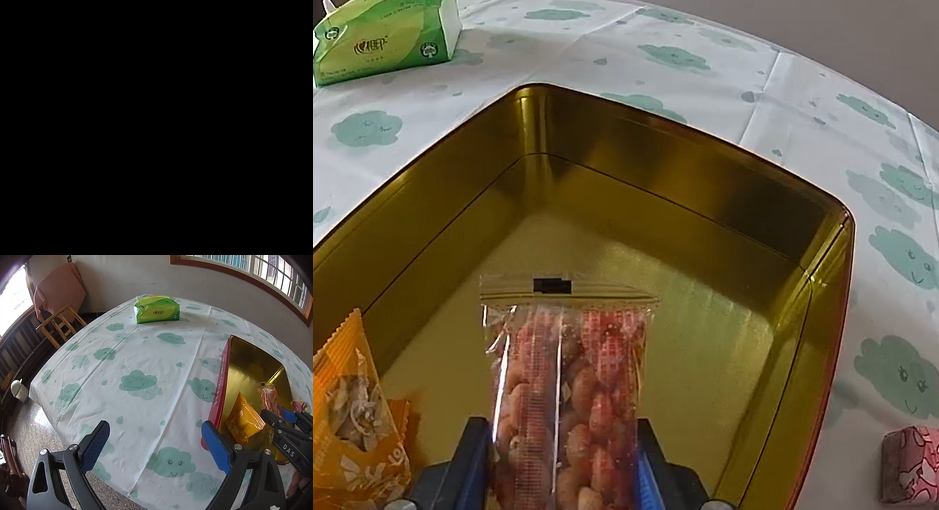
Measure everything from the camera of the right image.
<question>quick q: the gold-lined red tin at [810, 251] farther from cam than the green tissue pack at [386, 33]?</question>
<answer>No.</answer>
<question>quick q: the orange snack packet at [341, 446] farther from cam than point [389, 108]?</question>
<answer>No.</answer>
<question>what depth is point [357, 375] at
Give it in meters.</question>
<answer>About 0.113m.</answer>
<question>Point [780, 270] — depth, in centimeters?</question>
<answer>About 21.3cm.</answer>
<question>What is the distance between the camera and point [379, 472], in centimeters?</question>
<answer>About 10.3cm.</answer>
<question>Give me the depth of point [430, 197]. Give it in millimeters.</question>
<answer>About 181mm.</answer>
